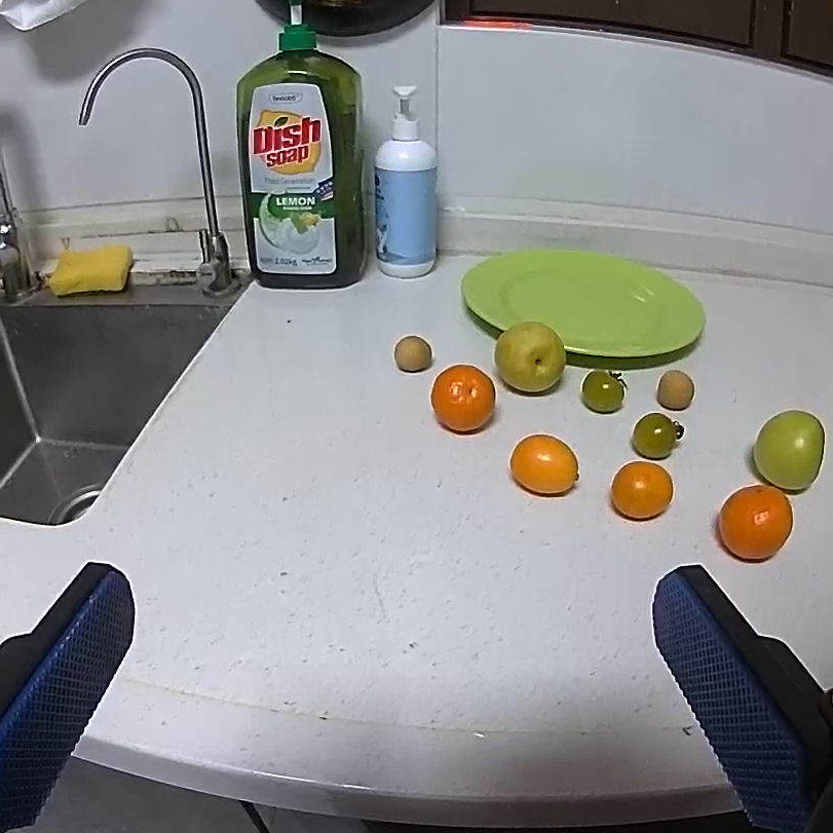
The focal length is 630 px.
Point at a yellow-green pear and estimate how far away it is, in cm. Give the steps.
Pixel: (530, 357)
Edges: (494, 358), (566, 358)
Span in the image = 566 − 494 = 72 px
Physical span ≈ 5.0 cm
Distance = focal length × physical span / span in the image = 630 × 5.0 / 72 = 43.8 cm
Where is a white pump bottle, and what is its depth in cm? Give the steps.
Pixel: (407, 191)
Edges: (373, 182), (436, 181)
Span in the image = √((436 − 373)² + (182 − 181)²) = 63 px
Physical span ≈ 6.1 cm
Distance = focal length × physical span / span in the image = 630 × 6.1 / 63 = 61.0 cm
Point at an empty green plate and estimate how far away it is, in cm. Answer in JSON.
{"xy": [583, 301], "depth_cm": 56.7}
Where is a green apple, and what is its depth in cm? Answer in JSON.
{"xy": [789, 450], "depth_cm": 32.4}
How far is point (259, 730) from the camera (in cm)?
22.9
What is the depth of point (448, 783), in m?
0.210
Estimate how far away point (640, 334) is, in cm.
50.3
